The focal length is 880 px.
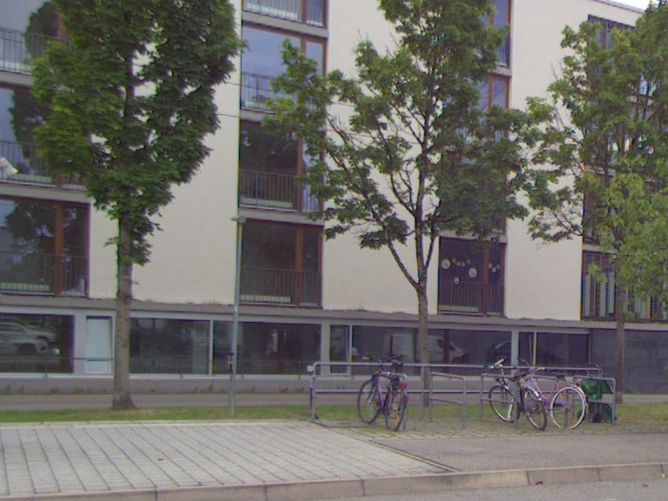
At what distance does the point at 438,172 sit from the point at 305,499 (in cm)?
1458

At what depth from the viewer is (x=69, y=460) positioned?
927 centimetres

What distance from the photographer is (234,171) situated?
86.5ft

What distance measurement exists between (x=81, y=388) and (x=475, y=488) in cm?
1514

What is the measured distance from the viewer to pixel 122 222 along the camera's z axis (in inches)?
718

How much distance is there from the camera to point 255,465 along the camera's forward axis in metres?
9.09

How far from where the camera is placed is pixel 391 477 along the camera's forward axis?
8.89 meters

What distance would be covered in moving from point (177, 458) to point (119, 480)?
4.00 feet

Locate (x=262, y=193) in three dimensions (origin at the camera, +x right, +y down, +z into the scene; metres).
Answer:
(-1.99, -1.54, 26.85)

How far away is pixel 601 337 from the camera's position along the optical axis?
28958 millimetres

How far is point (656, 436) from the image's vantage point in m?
12.1

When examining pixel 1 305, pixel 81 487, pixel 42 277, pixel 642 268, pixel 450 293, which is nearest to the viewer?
pixel 81 487

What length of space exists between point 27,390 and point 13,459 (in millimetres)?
12569

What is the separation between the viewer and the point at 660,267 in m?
13.1

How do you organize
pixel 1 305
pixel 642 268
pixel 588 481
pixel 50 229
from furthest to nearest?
1. pixel 50 229
2. pixel 1 305
3. pixel 642 268
4. pixel 588 481

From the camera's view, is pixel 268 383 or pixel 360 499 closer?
pixel 360 499

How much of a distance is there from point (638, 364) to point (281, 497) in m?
24.0

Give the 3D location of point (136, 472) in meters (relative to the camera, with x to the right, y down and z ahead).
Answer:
(-1.88, 2.06, 8.70)

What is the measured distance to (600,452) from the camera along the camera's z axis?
406 inches

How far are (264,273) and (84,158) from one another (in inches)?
441

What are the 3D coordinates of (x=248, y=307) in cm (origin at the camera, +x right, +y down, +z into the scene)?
(-228, 156, 2493)

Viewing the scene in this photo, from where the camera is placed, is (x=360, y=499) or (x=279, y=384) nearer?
(x=360, y=499)

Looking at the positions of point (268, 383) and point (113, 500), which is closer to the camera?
point (113, 500)
